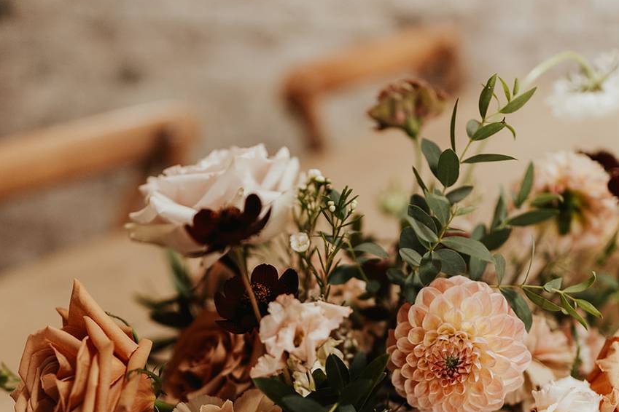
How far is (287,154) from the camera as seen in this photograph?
464 millimetres

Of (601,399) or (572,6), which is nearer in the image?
(601,399)

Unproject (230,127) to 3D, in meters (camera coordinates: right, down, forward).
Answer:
(-0.34, -0.35, 2.49)

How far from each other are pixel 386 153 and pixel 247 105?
4.05ft

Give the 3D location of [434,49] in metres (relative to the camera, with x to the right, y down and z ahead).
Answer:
(0.48, -0.59, 2.13)

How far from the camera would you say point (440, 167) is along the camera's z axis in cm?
46

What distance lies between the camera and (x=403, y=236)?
0.46 metres

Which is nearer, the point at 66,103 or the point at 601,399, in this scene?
the point at 601,399

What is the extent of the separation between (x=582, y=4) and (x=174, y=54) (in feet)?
5.79

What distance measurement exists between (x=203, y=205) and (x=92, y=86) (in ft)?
6.45

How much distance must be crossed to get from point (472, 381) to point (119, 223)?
123 cm

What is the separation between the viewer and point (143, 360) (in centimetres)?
40

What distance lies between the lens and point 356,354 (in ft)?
1.49

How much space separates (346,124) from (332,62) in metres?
0.93

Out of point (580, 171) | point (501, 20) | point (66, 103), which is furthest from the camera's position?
point (501, 20)

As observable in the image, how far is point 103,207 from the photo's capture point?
2.32 meters

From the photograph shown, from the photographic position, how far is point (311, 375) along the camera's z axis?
0.43 metres

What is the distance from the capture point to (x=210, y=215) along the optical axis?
1.27 feet

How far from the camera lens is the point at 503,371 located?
1.29 ft

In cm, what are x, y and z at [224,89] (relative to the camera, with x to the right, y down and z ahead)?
(-37, -50, 244)

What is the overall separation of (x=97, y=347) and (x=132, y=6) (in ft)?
6.76

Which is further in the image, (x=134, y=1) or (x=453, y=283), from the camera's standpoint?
(x=134, y=1)

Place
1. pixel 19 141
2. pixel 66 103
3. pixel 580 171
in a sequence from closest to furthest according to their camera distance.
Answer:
1. pixel 580 171
2. pixel 19 141
3. pixel 66 103
